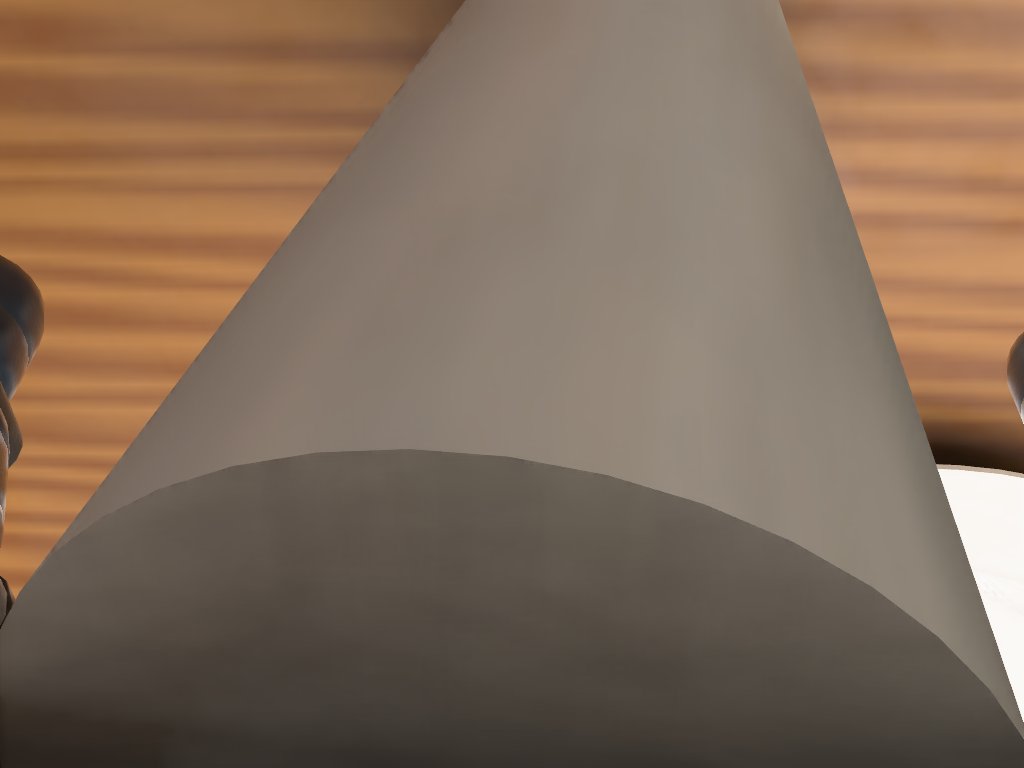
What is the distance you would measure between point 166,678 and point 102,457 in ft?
0.81

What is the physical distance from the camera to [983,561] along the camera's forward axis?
0.879 ft

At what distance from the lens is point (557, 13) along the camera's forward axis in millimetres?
99

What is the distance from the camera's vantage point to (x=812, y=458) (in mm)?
46

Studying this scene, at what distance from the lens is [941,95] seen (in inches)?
8.29

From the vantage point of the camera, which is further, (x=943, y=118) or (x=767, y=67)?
(x=943, y=118)

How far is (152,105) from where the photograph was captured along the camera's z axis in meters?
0.22

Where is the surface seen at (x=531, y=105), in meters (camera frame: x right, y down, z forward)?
(0.002, -0.022, 0.075)

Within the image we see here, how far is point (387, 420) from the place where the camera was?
42 millimetres

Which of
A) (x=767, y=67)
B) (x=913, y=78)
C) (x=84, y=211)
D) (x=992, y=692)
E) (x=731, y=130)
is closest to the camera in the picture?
(x=992, y=692)

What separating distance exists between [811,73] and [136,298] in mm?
177

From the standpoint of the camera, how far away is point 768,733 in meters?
0.05

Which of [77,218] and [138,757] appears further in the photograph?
[77,218]

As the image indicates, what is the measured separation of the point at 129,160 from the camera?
0.743 feet

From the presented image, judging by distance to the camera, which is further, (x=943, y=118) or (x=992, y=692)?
(x=943, y=118)

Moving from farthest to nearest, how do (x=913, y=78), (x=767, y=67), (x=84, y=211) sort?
(x=84, y=211), (x=913, y=78), (x=767, y=67)

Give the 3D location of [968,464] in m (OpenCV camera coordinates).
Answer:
(0.130, 0.023, 0.268)

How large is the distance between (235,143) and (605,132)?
0.17 meters

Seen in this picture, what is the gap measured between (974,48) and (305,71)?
0.15 m

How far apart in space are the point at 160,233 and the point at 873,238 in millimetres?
178

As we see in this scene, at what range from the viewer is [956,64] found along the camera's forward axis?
0.21m

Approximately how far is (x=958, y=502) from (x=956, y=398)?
0.03 m

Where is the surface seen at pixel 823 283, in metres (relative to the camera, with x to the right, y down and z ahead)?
(0.022, -0.007, 0.065)
